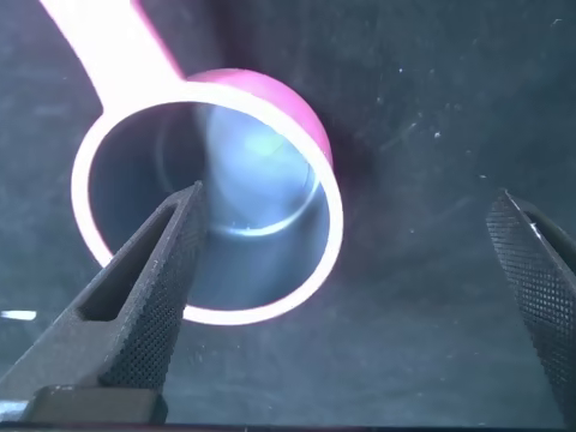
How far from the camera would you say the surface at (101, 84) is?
4.4 inches

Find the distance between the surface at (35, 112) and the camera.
6.9 inches

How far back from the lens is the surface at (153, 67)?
4.3 inches

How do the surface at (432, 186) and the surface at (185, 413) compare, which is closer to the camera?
the surface at (432, 186)

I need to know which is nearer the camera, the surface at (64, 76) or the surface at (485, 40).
the surface at (485, 40)

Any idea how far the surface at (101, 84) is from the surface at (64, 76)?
2.8 inches

